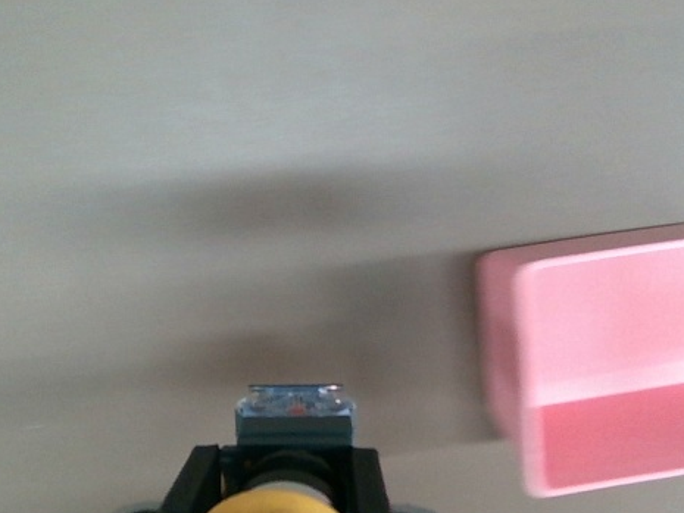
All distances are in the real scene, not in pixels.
distance between point <562, 449> and point <550, 512>: 3.1 inches
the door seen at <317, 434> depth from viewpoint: Not in this picture
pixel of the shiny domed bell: Can't see any shiny domed bell
